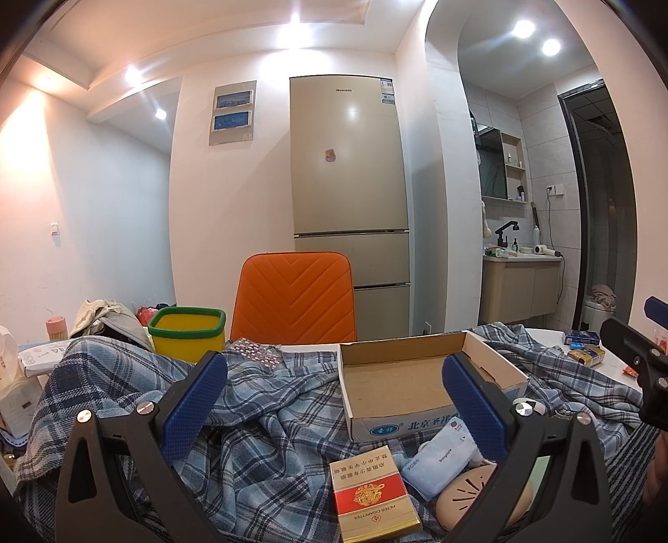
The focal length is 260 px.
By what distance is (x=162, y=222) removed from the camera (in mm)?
2885

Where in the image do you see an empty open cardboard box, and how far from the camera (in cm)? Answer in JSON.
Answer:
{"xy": [401, 376], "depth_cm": 36.4}

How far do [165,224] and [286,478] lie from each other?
3.705 m

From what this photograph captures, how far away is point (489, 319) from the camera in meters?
1.354

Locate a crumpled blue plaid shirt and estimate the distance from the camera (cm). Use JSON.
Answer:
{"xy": [259, 422], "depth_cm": 25.5}

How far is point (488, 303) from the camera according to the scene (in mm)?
1351

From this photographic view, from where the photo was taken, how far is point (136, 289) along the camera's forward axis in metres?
2.458

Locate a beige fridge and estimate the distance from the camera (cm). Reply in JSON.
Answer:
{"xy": [349, 201], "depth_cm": 107.4}

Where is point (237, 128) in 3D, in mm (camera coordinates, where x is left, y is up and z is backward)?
(637, 1011, -1422)

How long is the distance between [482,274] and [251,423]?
150.4 centimetres

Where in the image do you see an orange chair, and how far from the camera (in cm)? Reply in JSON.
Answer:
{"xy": [294, 299], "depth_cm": 71.6}

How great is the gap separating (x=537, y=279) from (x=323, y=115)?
1.598 metres

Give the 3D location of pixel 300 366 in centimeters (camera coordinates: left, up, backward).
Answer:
(5.5, -14.8, -41.5)

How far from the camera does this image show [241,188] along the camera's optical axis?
149.9 centimetres

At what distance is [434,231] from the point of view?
1365 millimetres

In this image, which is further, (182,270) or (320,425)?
(182,270)

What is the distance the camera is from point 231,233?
1539 millimetres

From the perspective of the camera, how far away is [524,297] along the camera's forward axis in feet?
4.280

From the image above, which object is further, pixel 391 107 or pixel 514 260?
pixel 514 260

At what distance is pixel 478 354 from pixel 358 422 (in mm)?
259

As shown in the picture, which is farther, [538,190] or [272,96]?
[538,190]
